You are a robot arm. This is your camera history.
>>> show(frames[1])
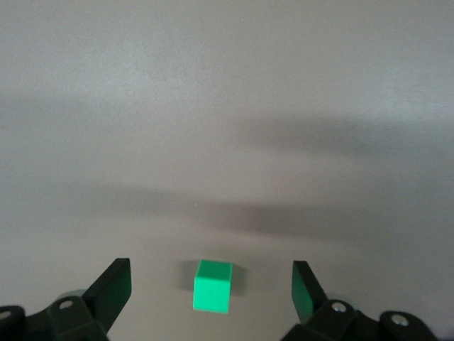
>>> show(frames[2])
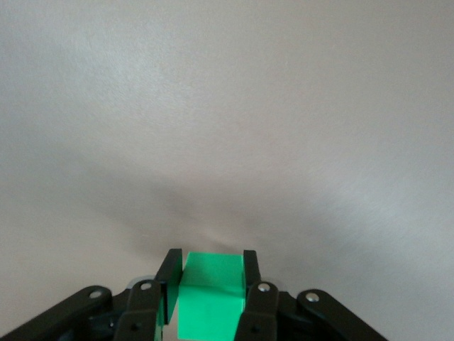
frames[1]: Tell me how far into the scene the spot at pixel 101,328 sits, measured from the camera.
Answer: 8.5 centimeters
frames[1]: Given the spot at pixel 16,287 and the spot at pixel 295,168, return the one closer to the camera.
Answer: The spot at pixel 295,168
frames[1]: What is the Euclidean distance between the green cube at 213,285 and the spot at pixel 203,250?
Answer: 4.0 centimeters
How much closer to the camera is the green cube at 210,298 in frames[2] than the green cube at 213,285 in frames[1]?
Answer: 12.2 centimeters
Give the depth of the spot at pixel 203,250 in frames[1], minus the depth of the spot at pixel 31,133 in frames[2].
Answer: 8.2 centimeters
